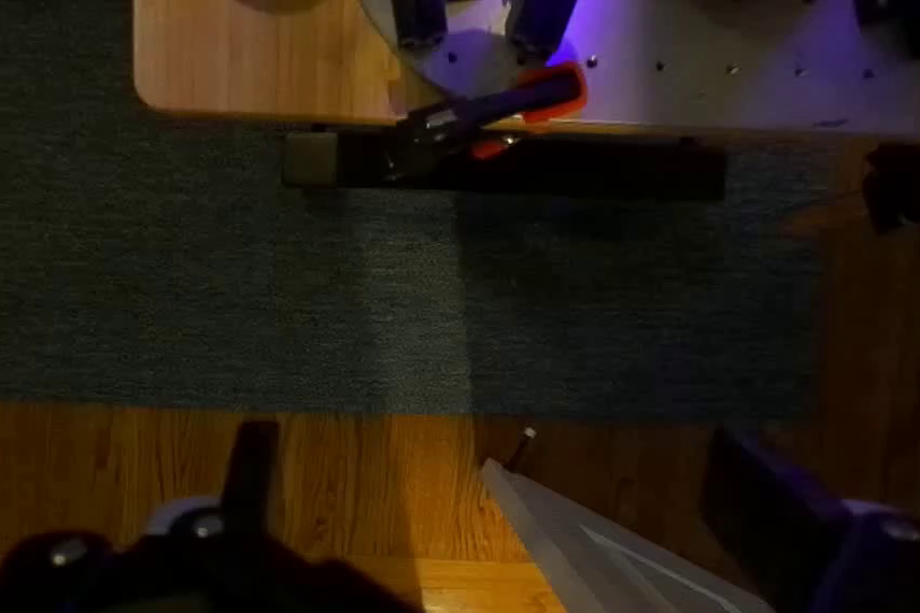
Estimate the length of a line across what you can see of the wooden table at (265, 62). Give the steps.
Actual size: about 15.9 cm
Endpoints: (132, 62), (400, 62)
Size in pixels = 400 - 132 = 268 px
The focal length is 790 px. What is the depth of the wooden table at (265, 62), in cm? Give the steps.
Depth = focal length * actual size / size in pixels = 790 * 15.9 / 268 = 46.9 cm
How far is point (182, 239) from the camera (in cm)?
131.7
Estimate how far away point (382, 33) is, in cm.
45.8
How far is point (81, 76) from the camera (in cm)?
127.6
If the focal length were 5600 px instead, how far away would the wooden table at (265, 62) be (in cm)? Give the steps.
Depth = focal length * actual size / size in pixels = 5600 * 15.9 / 268 = 332.2 cm
